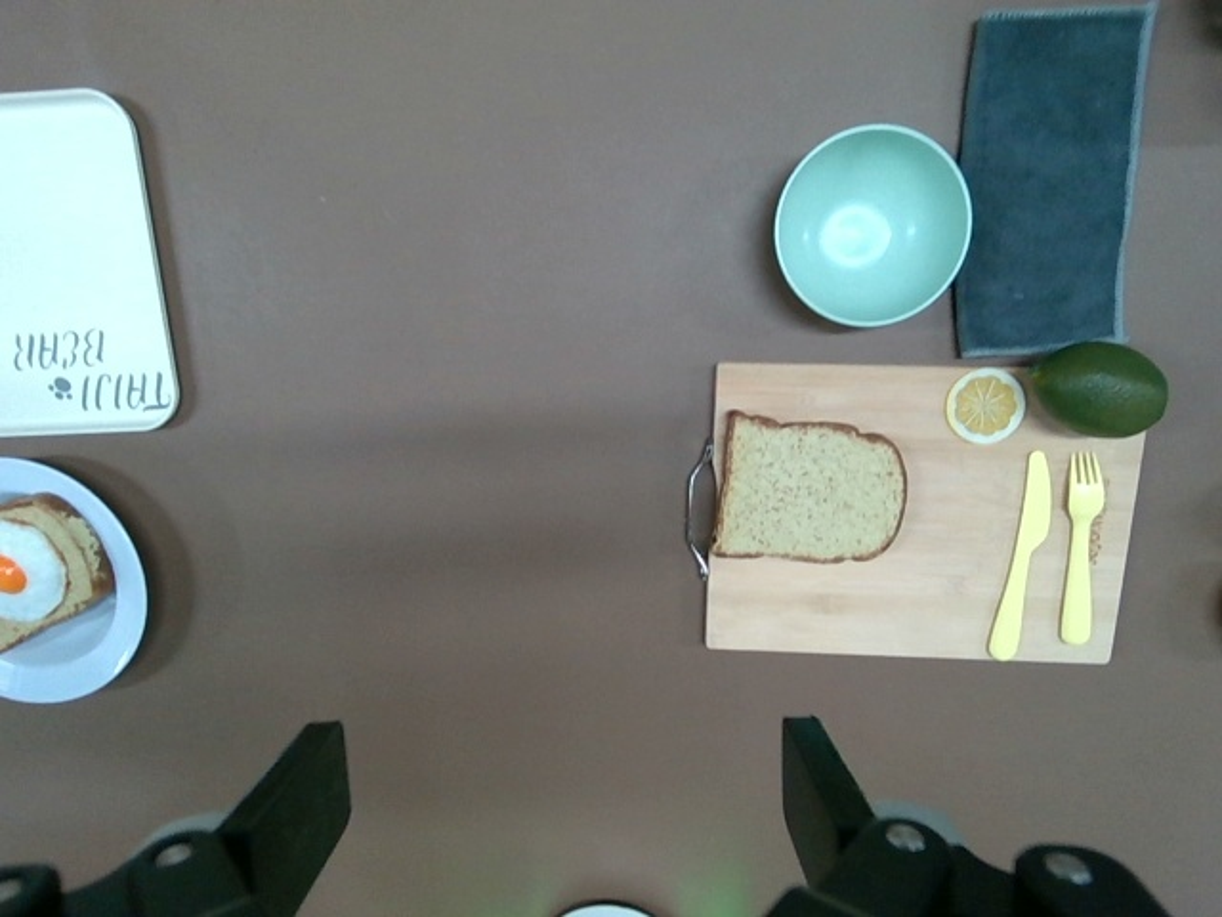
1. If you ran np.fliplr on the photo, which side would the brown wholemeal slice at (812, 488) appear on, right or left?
left
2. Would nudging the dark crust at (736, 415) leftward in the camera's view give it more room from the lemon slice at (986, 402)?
yes
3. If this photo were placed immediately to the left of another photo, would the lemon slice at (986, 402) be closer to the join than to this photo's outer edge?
yes
